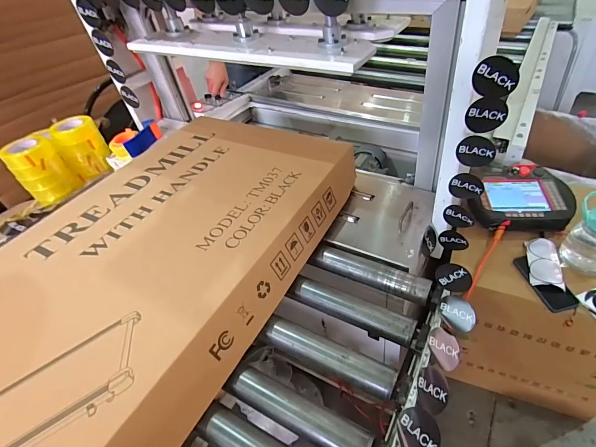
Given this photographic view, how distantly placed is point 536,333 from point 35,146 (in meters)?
1.548

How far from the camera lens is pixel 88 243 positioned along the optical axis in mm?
785

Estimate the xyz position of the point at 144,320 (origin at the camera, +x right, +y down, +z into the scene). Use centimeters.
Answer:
(-26.1, 16.8, 61.6)

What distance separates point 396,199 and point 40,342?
0.824 meters

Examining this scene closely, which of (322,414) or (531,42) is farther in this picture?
(531,42)

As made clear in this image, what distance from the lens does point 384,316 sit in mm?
669

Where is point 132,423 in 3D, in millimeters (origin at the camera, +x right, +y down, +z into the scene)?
(-232, 285, 510)

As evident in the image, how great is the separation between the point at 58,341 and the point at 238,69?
5.067ft

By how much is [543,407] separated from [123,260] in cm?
134.4

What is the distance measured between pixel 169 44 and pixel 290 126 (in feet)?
2.059

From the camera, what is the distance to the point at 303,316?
49.33 inches

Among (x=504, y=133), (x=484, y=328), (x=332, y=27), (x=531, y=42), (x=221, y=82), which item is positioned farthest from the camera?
(x=531, y=42)

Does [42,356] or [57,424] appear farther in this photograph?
[42,356]

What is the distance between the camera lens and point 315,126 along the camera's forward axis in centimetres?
143.2

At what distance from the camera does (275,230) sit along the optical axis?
0.724m

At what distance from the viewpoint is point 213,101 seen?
1471mm

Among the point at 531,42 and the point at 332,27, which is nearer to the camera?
the point at 332,27

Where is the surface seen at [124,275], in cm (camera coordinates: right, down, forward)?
(-33.8, 10.2, 70.9)

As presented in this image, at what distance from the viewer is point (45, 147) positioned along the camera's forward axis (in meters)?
1.140

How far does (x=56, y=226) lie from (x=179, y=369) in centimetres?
52.3

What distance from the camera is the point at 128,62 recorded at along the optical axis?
4.004ft

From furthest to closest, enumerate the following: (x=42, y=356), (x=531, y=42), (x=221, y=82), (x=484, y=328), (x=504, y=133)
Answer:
1. (x=531, y=42)
2. (x=221, y=82)
3. (x=504, y=133)
4. (x=484, y=328)
5. (x=42, y=356)

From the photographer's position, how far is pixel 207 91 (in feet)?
4.921
